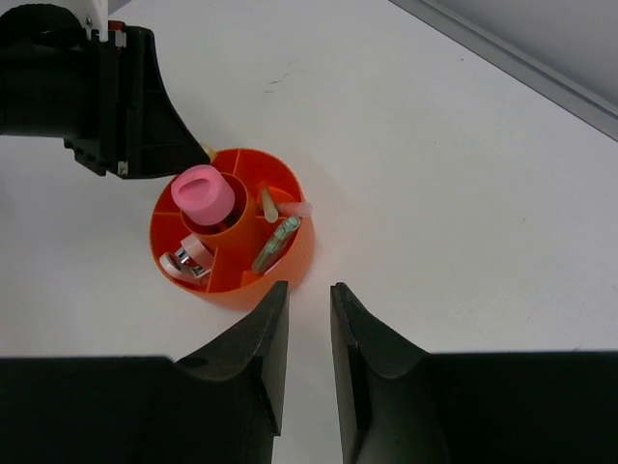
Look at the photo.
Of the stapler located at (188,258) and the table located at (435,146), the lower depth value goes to the stapler.
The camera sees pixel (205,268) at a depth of 36.1 cm.
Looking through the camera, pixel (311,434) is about 34.9 cm away.
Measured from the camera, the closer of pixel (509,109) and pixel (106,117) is pixel (106,117).
